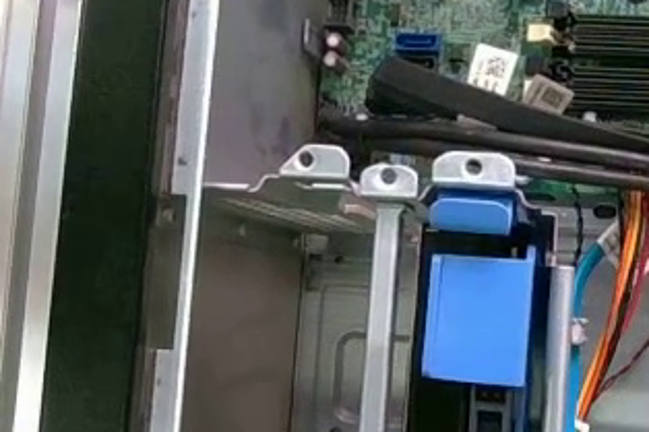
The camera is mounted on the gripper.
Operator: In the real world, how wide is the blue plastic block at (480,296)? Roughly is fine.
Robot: Roughly 0.02 m
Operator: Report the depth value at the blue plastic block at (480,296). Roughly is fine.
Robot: Roughly 0.17 m
